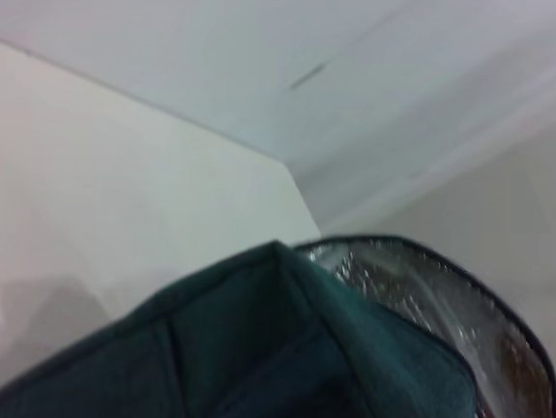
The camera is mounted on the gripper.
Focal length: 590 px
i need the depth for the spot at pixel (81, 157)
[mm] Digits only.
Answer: 418
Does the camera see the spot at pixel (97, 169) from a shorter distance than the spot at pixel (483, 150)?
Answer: Yes.
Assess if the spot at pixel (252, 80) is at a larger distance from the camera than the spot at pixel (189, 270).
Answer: Yes.
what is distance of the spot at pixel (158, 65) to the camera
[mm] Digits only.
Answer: 513
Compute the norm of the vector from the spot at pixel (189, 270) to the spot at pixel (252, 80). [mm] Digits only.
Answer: 234
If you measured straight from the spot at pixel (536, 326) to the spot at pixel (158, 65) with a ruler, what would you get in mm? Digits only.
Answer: 1190
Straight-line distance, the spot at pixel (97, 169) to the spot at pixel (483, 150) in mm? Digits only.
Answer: 1068
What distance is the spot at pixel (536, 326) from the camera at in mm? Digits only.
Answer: 1386
